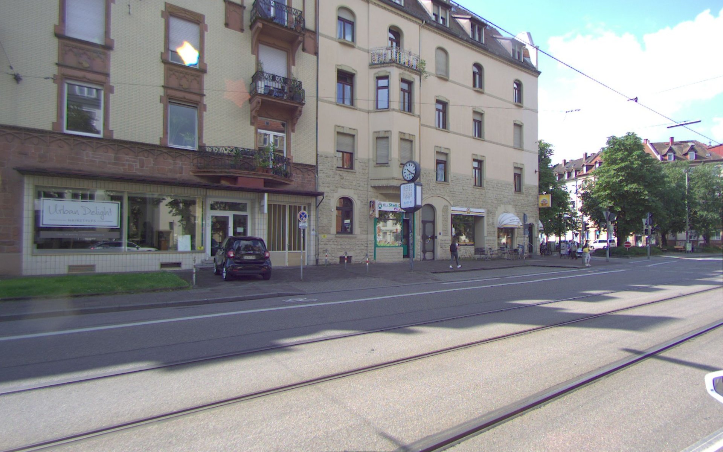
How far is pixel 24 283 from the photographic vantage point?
373 inches

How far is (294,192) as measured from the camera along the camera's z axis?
62.2 ft

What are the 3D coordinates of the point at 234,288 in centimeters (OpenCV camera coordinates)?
(-389, 172, 1112)

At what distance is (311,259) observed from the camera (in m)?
19.4

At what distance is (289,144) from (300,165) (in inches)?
45.8

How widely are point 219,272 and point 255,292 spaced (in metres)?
4.25

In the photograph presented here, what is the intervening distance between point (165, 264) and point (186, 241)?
1.24m

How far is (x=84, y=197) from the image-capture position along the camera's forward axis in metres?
17.3

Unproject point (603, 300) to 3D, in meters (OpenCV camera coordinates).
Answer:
(5.80, 1.66, 8.97)

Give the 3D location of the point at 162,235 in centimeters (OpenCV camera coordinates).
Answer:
(-1000, 33, 1837)

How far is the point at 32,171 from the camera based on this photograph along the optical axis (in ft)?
43.1

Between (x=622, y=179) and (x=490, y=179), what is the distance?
2301 cm

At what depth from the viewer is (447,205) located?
25.5 m

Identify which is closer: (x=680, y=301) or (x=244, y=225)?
(x=680, y=301)

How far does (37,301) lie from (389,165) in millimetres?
16376

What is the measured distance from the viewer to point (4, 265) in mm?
12734

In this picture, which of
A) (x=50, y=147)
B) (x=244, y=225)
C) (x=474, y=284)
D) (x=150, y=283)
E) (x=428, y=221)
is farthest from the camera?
(x=428, y=221)

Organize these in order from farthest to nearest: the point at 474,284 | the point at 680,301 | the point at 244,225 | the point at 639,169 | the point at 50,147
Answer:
the point at 639,169, the point at 244,225, the point at 50,147, the point at 474,284, the point at 680,301

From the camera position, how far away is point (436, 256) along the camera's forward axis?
80.9 ft

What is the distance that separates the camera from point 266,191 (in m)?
18.1

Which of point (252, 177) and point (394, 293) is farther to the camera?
point (252, 177)

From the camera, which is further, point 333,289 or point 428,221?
point 428,221

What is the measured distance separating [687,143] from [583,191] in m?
40.6
